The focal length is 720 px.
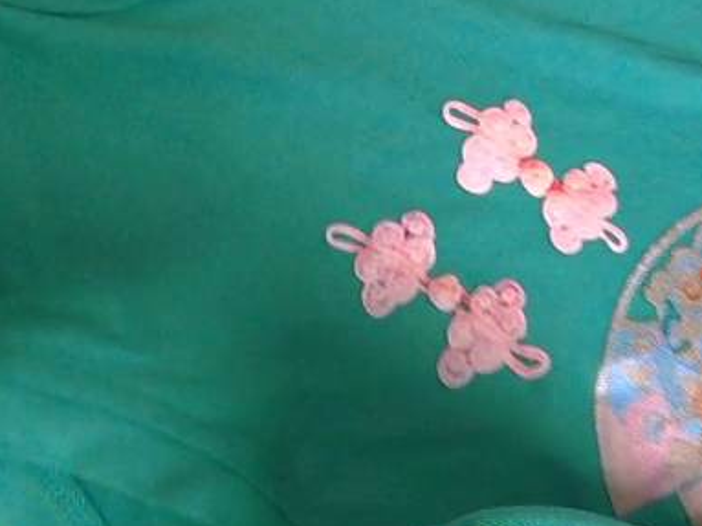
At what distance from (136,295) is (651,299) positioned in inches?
5.93

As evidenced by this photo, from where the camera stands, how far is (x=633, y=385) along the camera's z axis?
209mm

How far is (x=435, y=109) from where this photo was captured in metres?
0.212

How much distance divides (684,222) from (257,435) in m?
0.147

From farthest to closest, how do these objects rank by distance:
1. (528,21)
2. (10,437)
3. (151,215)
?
(528,21) > (151,215) > (10,437)

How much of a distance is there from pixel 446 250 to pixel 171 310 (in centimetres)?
7.7

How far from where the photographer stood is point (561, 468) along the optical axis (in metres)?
0.201

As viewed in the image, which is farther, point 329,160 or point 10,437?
point 329,160

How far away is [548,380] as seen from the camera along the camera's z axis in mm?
205

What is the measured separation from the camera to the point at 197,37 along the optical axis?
20.6cm

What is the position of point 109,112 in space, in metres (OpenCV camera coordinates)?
(-0.063, -0.039, 0.200)

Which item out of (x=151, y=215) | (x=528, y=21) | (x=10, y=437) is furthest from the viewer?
(x=528, y=21)

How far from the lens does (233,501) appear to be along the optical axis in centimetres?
18.7

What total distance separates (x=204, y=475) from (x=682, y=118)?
181 mm

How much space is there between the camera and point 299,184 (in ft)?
0.668

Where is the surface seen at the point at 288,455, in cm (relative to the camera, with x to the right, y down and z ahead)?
(-1.7, 5.2, 19.2)

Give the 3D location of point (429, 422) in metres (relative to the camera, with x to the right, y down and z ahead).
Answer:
(0.022, 0.045, 0.199)

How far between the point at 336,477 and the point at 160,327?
0.061 metres

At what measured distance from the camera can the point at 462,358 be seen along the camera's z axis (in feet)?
0.667

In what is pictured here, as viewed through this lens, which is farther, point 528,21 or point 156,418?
point 528,21

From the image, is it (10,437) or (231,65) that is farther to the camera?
(231,65)

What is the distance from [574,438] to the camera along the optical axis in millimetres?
203

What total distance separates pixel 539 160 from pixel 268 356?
0.326 feet
